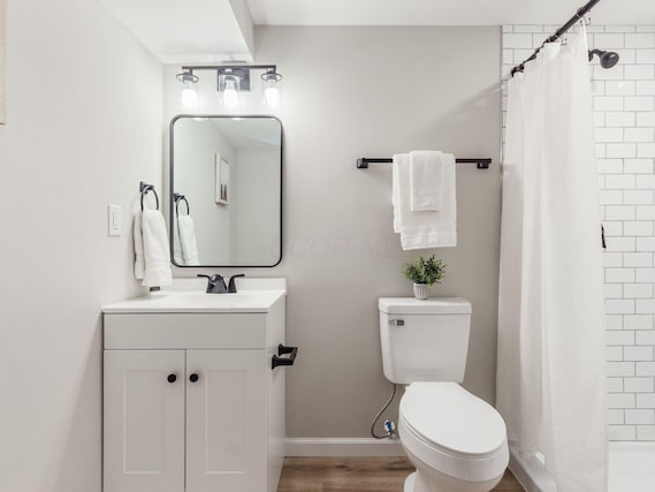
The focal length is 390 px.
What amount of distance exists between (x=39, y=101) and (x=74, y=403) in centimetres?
94

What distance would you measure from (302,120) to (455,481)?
65.5 inches

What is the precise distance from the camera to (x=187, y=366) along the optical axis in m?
1.42

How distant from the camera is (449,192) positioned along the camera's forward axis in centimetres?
182

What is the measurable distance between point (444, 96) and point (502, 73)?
317 mm

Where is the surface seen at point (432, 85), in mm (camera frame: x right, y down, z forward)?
(539, -820, 1970)

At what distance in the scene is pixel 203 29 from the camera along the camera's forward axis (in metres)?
1.66

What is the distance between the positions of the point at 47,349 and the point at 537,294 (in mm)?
1802

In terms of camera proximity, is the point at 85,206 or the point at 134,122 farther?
the point at 134,122

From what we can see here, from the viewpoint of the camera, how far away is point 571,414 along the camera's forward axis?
4.60 feet

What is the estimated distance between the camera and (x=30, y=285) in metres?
1.11

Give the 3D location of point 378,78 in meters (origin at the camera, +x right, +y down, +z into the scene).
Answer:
(0.26, -0.85, 1.98)

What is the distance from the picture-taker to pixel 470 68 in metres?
1.96

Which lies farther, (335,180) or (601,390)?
(335,180)

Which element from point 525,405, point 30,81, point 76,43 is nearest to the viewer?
point 30,81

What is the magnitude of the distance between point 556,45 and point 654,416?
6.08 ft

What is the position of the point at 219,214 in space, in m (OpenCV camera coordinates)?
(-0.54, -0.16, 1.98)

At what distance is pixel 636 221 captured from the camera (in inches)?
74.8

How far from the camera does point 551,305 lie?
1.46 meters

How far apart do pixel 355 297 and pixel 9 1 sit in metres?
1.62

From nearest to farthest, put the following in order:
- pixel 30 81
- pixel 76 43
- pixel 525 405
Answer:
pixel 30 81 < pixel 76 43 < pixel 525 405

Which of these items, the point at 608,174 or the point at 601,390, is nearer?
the point at 601,390

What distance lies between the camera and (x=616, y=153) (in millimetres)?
1910
